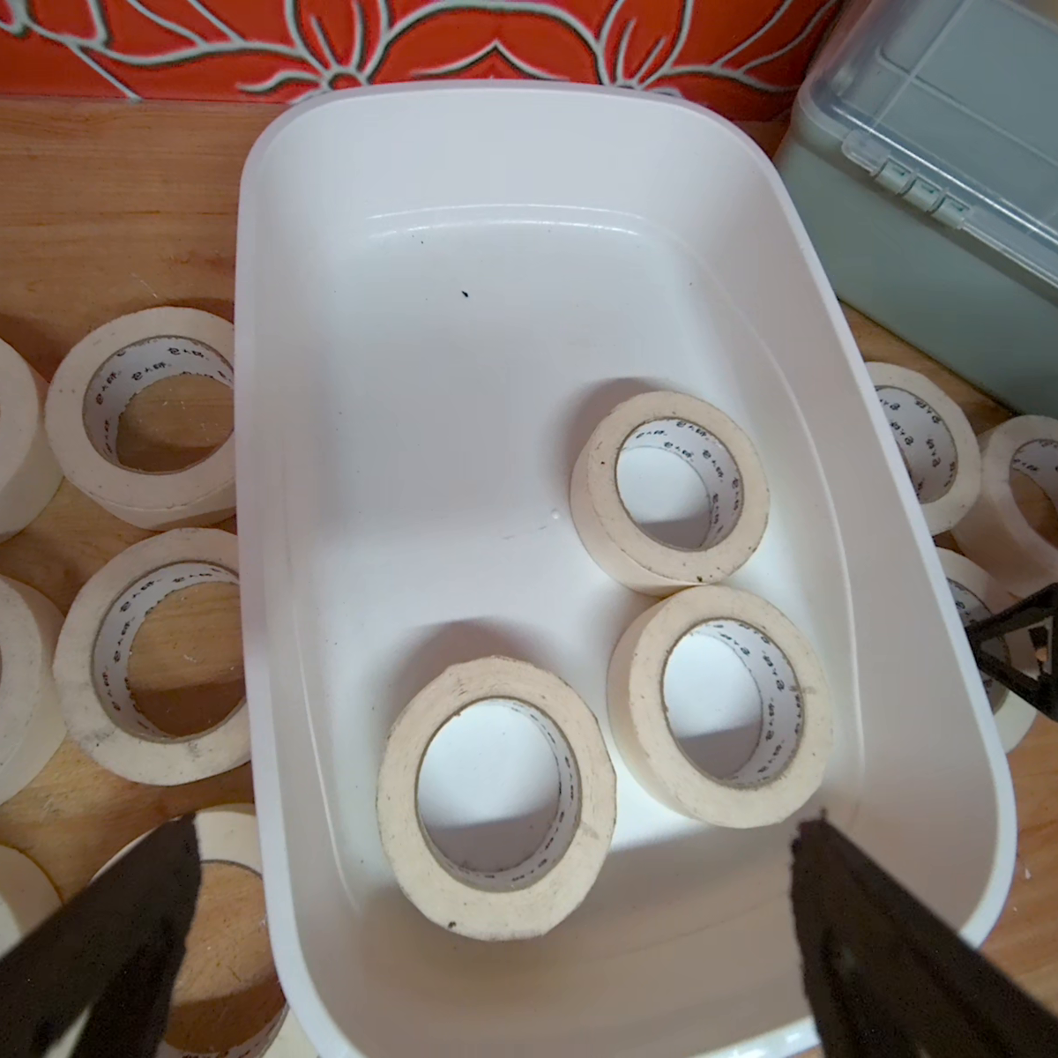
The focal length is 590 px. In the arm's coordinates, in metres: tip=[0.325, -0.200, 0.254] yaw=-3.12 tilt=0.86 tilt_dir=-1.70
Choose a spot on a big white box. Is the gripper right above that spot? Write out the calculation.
Big white box: at (456, 303)
Going straight down, the gripper lands at: (417, 794)
Offset right in the image ≈ 0.018 m
Offset up in the image ≈ 0.287 m
Image right, in the arm's axes = (cos(yaw), sin(yaw)) = (cos(-3.12), sin(-3.12)) = (-1.000, -0.022)
Image up, in the arm's axes = (-sin(yaw), cos(yaw)) = (0.022, -1.000)
Move = offset right · image right + offset up · image up = 0.018 · (-1.000, -0.022) + 0.287 · (0.022, -1.000) = (-0.012, -0.287) m
Target = tip + move = (0.325, -0.200) + (-0.012, -0.287) = (0.313, -0.487) m
Length of the move = √((-0.012)² + (-0.287)²) = 0.287 m
Lined up (within 0.02 m)? 0.287 ≥ 0.02, so no
